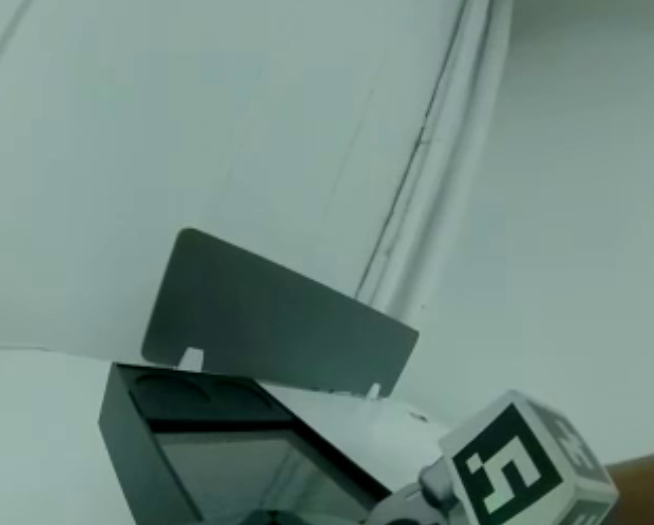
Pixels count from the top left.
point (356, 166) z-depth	88 cm.
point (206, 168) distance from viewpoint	60 cm.
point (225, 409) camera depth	30 cm.
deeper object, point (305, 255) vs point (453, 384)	Point (453, 384).
